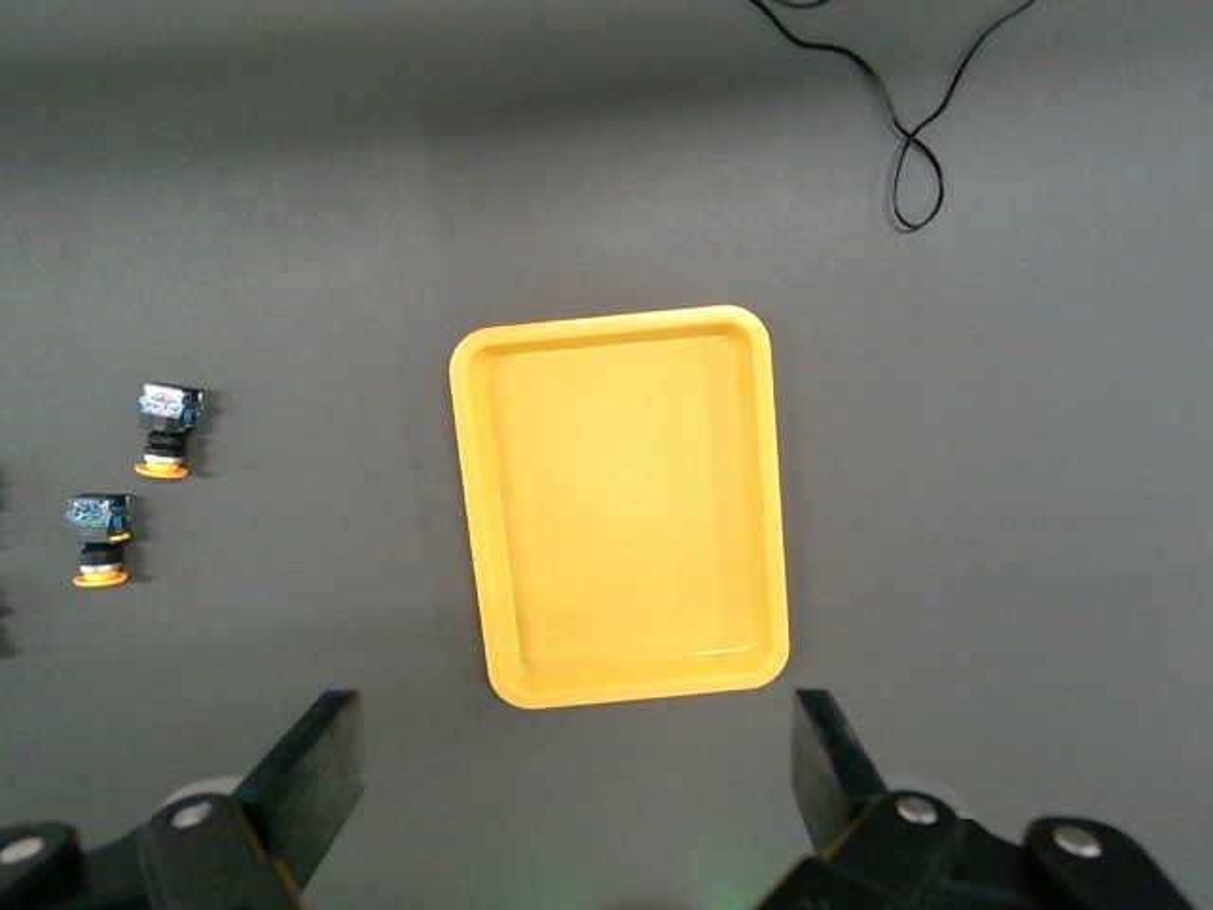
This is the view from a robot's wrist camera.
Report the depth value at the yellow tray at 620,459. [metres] 0.646 metres.
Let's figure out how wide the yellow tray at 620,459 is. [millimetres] 265 millimetres.
